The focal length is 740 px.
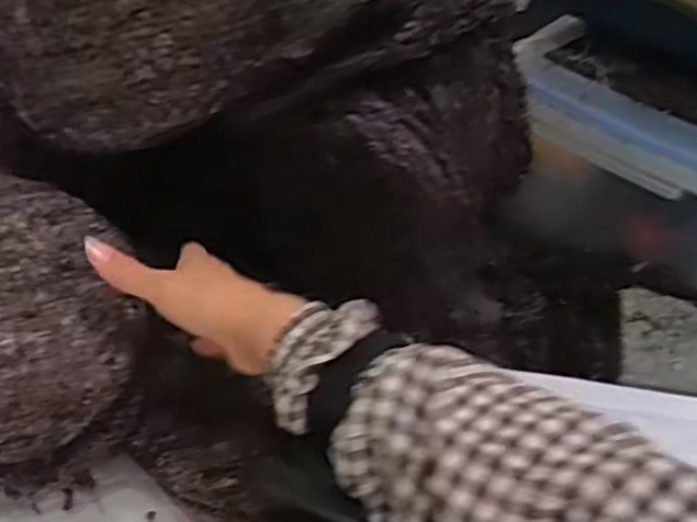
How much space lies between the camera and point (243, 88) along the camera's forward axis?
53.1 cm

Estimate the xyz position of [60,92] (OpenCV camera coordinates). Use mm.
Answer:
(-205, -116, 540)

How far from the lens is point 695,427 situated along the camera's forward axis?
1.859ft

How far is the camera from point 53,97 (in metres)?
0.54

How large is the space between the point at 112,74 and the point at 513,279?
0.40 m

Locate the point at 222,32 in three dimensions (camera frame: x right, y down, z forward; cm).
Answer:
(-8.9, -15.4, 54.2)

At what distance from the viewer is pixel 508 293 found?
28.08 inches

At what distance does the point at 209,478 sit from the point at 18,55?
0.33m

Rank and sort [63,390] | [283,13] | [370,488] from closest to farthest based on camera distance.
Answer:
[370,488]
[63,390]
[283,13]

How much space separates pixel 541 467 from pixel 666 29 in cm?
51.8

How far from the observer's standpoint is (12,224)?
51.7 centimetres

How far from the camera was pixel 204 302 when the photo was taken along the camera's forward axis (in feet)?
1.38

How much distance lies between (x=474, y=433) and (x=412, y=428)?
3.1cm

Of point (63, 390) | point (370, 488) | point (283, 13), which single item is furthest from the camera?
point (283, 13)

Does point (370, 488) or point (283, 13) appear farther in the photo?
point (283, 13)

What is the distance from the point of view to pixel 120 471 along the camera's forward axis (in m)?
0.52

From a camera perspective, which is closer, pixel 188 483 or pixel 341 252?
pixel 188 483

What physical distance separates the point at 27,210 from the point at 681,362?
0.52m

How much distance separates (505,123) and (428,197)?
0.17 metres

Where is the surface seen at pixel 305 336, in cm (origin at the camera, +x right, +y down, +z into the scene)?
(-2.3, 4.1, 39.0)

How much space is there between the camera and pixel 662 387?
0.59 meters

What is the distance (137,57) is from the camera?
0.54m

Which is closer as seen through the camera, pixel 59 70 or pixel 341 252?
pixel 59 70
